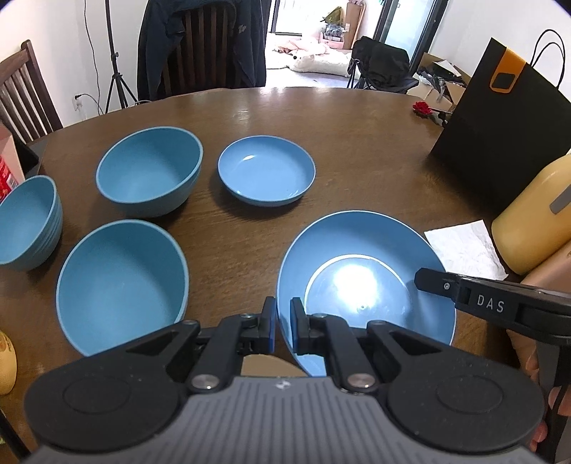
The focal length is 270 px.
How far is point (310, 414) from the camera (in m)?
0.048
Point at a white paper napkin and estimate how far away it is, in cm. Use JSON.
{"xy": [464, 246], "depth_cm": 39.4}
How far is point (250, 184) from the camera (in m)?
0.388
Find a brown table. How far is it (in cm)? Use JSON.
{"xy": [357, 143], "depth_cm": 50.2}
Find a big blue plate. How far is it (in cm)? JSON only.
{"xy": [364, 278], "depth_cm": 19.9}
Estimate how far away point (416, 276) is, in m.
0.197
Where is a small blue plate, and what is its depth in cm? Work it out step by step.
Location: (267, 175)
Opposite edges: (217, 171), (316, 171)
Apparent span = 316 - 217 = 99 px
True span ≈ 14.6 cm
Distance from the camera = focal length · true span / apparent span = 270 · 14.6 / 99 = 39.8 cm
